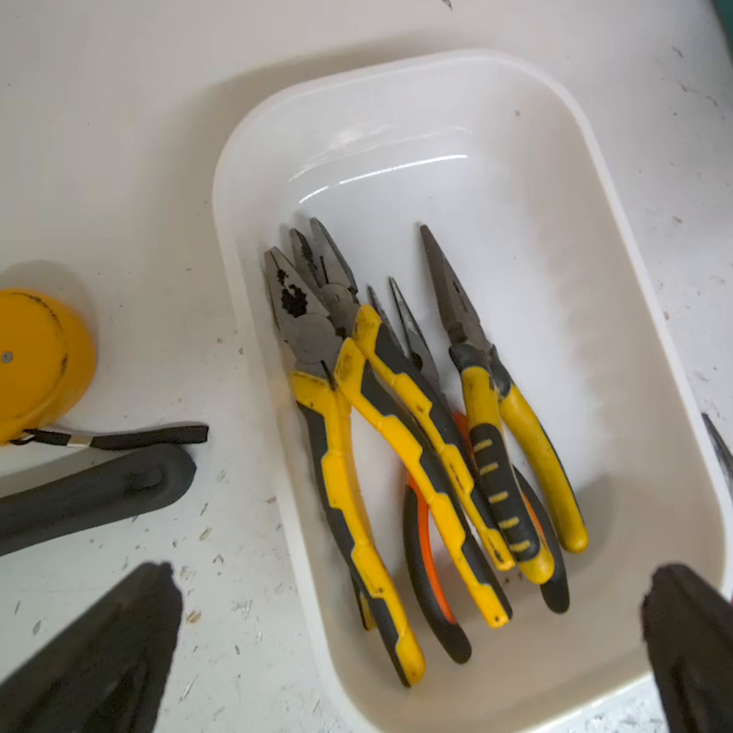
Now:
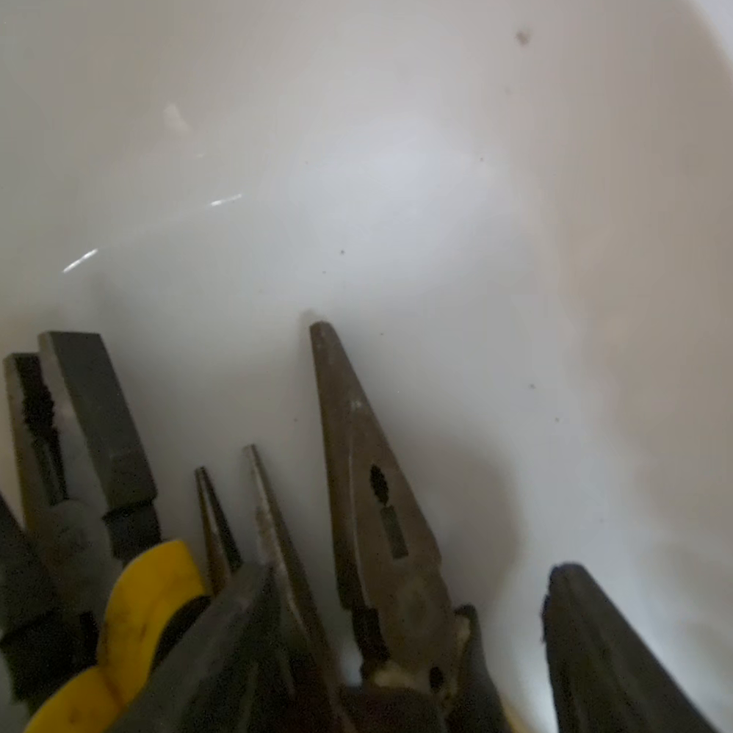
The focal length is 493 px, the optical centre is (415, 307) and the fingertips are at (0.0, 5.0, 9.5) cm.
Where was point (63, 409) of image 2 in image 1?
[324, 248]
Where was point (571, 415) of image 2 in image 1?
[531, 268]
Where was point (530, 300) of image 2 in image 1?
[513, 220]
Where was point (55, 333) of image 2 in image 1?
[314, 219]
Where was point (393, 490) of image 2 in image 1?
[462, 286]
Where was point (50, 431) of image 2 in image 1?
[315, 259]
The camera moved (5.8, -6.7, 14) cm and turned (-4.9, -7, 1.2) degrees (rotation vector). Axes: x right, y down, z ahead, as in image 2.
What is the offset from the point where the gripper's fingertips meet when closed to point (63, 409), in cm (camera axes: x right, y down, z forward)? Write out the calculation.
Same point in image 1: (324, 248)
Lens distortion: small
Corrected for the turn = (324, 248) rotated by (4.9, 7, -1.2) degrees = (383, 207)
Parallax in x = 383 - 63 = 320 px
Pixels from centre = 383 - 415 = -32 px
Depth = (focal length · move right - pixels from centre · move ahead) / parallax = (493 · 5.8 - (-32) · 14) / 320 = (2859.4 - (-448)) / 320 = 3307.4 / 320 = 10.3 cm
Right of the camera = (x - centre x) · depth / focal length = (63 - 415) · 10.3 / 493 = -7.4 cm
Down from the camera = (y - centre y) · depth / focal length = (409 - 307) · 10.3 / 493 = 2.1 cm
From the fingertips = (right, down, depth) - fingertips = (-7.4, 2.1, 10.3) - (0.0, 5.0, 9.5) = (-7.4, -2.9, 0.8) cm
If I closed now, would that point be between the fingertips? no
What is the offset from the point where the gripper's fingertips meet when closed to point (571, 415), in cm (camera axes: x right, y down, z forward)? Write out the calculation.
Same point in image 1: (531, 268)
Lens distortion: small
Corrected for the turn = (531, 268) rotated by (4.9, 7, -1.2) degrees = (597, 220)
Parallax in y = 220 - 415 = -195 px
Pixels from centre = 220 - 307 = -87 px
Depth = (focal length · move down - pixels from centre · move ahead) / parallax = (493 · (-6.7) - (-87) · 14) / (-195) = (-3303.1 - (-1218)) / (-195) = -2085.1 / (-195) = 10.7 cm
Right of the camera = (x - centre x) · depth / focal length = (571 - 415) · 10.7 / 493 = 3.4 cm
Down from the camera = (y - centre y) · depth / focal length = (415 - 307) · 10.7 / 493 = 2.3 cm
From the fingertips = (right, down, depth) - fingertips = (3.4, 2.3, 10.7) - (0.0, 5.0, 9.5) = (3.4, -2.7, 1.2) cm
If I closed now, would that point be between the fingertips? no
